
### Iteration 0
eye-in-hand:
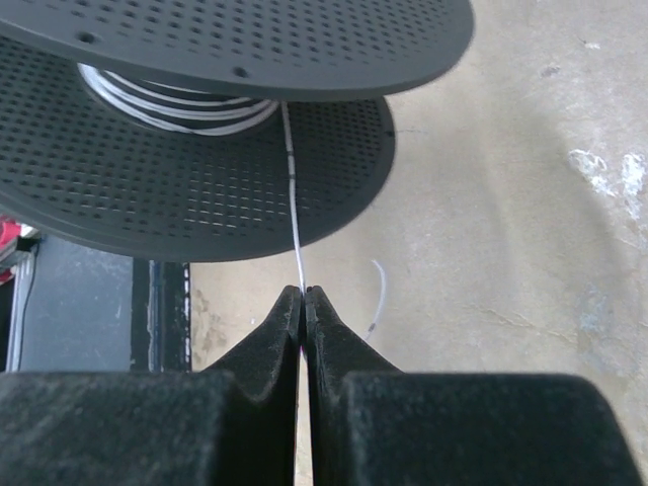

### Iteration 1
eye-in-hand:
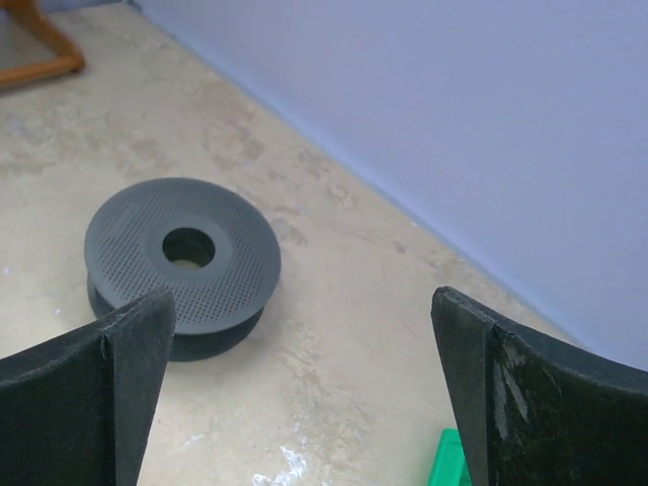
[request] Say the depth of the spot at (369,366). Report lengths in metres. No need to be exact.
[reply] 0.52 meters
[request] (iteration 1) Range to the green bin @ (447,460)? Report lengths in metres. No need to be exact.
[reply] 0.44 meters
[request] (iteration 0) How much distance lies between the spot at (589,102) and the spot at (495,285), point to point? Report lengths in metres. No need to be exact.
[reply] 0.11 meters
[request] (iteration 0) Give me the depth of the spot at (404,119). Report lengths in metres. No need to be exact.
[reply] 0.32 meters
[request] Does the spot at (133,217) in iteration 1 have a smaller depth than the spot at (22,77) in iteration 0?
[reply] No
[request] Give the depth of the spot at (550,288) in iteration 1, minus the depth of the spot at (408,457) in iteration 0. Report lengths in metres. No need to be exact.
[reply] 0.66 meters
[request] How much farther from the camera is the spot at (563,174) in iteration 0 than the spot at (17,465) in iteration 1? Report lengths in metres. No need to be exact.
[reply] 0.18 meters
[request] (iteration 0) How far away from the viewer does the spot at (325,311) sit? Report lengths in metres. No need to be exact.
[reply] 0.11 meters
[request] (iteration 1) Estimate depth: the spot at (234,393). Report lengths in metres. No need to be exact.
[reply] 0.44 meters
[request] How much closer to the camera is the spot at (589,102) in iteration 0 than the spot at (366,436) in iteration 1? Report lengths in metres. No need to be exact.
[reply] 0.22 meters
